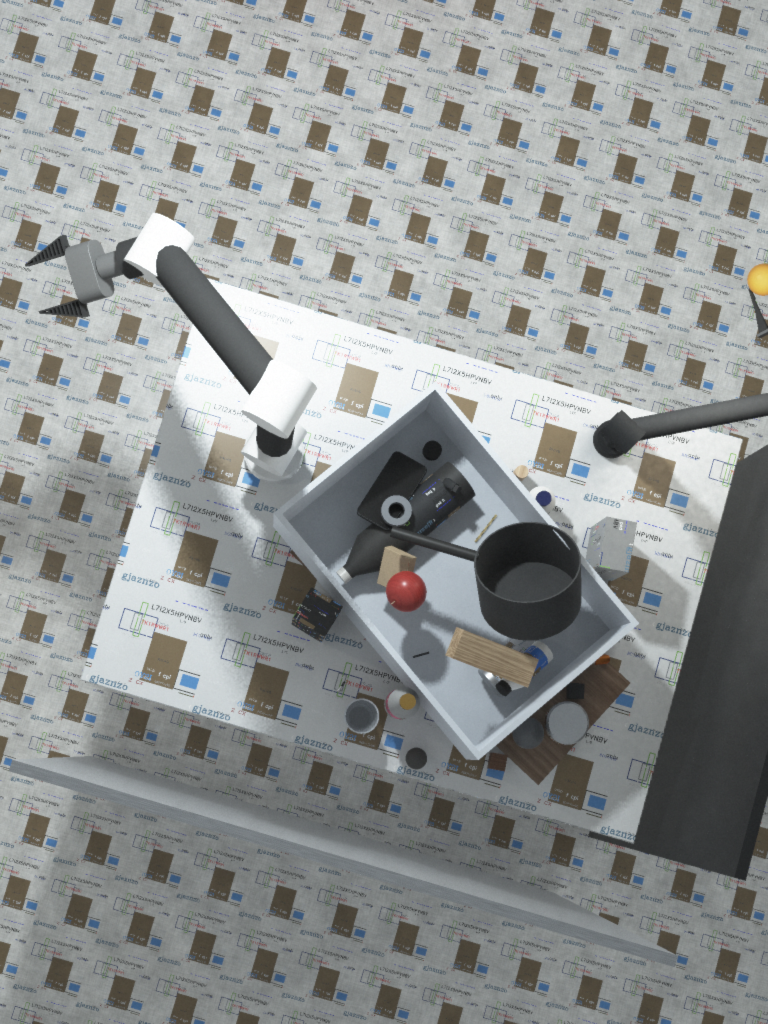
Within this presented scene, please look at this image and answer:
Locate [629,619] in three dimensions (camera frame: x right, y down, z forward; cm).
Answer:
(46.4, 20.3, 354.5)

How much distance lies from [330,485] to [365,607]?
253mm

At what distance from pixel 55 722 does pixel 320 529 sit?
110.6cm

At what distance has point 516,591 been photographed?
3600 millimetres

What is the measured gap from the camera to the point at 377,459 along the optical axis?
377.3cm

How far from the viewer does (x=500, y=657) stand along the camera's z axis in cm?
353.1

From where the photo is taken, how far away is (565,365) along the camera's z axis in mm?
4687

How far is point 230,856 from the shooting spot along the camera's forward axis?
14.721 ft

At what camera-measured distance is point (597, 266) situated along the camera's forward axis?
472.4 centimetres

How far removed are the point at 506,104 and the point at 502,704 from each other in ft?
5.762

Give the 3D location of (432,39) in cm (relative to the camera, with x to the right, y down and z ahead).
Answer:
(12.3, -120.2, 477.2)

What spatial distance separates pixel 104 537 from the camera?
4563 millimetres

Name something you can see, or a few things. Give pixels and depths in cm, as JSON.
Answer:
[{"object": "cup", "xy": [361, 716], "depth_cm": 370.6}, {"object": "phone", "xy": [389, 484], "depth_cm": 369.3}]

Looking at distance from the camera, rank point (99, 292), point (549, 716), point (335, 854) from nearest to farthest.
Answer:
point (335, 854) → point (99, 292) → point (549, 716)

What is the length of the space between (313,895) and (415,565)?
1119 millimetres

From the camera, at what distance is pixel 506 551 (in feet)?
11.850

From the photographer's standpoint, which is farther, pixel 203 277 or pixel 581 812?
pixel 581 812

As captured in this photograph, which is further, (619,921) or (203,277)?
(619,921)
